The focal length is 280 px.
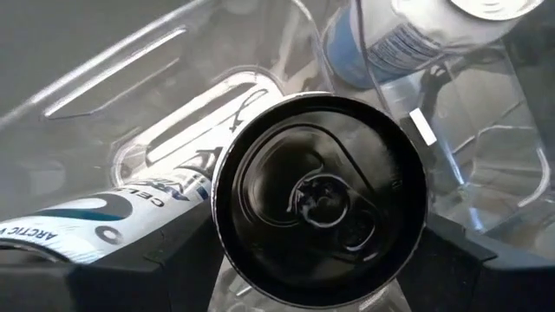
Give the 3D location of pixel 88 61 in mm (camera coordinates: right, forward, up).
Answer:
(-143, 206, 73)

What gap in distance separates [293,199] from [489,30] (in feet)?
0.348

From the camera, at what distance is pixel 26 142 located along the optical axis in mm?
207

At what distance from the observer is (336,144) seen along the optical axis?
8.2cm

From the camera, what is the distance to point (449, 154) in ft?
0.779

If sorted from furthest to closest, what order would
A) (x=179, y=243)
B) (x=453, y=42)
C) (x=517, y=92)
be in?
(x=517, y=92)
(x=453, y=42)
(x=179, y=243)

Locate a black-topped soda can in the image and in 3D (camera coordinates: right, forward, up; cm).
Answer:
(321, 199), at (1.2, 8.1, -1.2)

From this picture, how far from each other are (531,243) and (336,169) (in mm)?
282

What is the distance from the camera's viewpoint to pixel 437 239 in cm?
7.1

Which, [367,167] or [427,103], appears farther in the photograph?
[427,103]

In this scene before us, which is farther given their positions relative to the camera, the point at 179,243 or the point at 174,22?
the point at 174,22

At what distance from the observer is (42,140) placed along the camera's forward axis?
20.8cm

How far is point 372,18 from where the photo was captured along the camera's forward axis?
137 millimetres

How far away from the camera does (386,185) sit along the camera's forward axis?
0.268ft

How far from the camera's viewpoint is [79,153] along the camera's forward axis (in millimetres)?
211

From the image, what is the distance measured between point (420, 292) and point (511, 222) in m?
0.239

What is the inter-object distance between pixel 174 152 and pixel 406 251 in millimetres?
185

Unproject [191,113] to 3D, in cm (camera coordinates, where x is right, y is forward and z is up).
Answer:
(-6.8, 21.6, 3.5)
